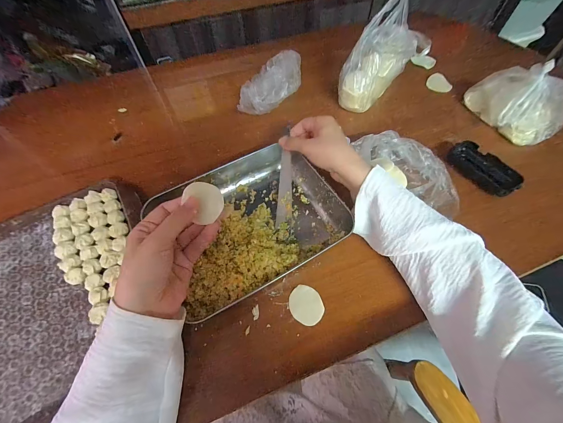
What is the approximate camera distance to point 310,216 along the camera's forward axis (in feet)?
1.262

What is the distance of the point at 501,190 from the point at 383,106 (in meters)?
0.266

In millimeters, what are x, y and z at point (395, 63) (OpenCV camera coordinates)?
(215, -281, 465)

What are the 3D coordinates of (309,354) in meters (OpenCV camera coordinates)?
(0.033, 0.169, 0.292)

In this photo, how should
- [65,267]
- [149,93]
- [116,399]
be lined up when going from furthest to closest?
[149,93] → [65,267] → [116,399]

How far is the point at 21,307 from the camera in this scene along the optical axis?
1.058ft

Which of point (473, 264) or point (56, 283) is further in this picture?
point (56, 283)

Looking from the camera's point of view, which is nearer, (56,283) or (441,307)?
(441,307)

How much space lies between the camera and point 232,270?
0.301m

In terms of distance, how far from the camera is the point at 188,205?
0.263m

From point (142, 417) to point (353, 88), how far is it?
22.27 inches

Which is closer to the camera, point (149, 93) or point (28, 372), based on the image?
point (28, 372)

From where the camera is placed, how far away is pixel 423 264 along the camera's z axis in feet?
0.943

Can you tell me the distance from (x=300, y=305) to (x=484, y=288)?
19.9 cm

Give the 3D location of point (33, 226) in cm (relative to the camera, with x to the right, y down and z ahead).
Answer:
(-39.2, 2.4, 38.7)

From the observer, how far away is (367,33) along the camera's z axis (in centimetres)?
44.4

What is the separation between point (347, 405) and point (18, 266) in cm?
58.8

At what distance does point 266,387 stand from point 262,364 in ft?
0.074

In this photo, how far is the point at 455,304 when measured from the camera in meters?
0.272

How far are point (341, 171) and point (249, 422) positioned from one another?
51.7 cm

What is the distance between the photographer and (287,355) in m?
0.292

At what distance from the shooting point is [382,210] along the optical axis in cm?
29.9

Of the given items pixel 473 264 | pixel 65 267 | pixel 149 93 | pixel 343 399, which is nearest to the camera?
pixel 473 264
